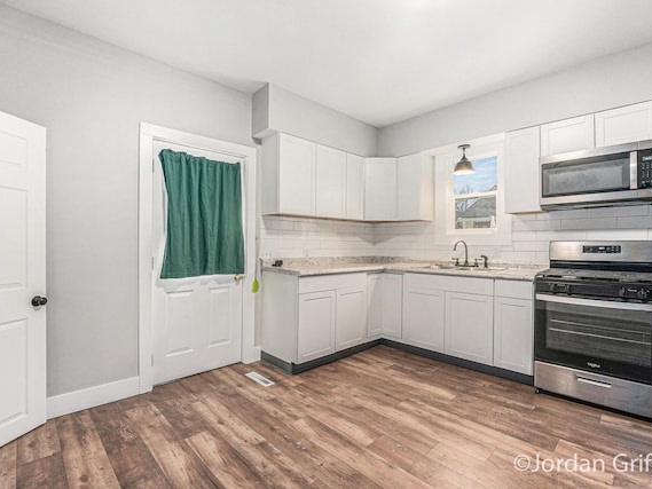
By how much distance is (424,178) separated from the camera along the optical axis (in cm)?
414

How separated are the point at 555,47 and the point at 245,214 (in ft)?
10.2

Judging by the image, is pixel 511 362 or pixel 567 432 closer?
pixel 567 432

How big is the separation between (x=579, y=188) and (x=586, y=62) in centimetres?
113

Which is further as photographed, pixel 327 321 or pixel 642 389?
pixel 327 321

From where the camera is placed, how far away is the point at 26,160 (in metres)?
2.22

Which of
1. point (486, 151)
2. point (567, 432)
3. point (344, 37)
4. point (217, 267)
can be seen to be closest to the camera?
point (567, 432)

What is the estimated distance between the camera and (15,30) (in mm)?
2322

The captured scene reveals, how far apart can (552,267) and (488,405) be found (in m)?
1.51

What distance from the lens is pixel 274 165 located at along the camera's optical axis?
136 inches

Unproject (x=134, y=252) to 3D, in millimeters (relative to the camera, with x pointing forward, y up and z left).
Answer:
(2801, -66, 1574)

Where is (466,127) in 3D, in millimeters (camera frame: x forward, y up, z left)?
(3625, 1296, -1566)

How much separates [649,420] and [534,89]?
9.40 ft

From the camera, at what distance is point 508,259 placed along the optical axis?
3.54 metres

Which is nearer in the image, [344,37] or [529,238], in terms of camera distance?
[344,37]

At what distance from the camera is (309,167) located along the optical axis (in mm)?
3716

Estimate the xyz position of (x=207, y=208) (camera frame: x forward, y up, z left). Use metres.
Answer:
(3.15, 0.33, 1.10)

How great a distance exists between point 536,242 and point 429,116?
191 centimetres

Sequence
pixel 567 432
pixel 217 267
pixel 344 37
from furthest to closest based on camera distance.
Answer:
pixel 217 267, pixel 344 37, pixel 567 432

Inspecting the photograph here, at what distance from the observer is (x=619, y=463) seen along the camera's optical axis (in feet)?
5.88

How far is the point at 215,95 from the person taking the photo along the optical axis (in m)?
3.31

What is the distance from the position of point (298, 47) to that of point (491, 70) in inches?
68.9

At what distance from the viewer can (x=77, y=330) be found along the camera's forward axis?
8.32ft
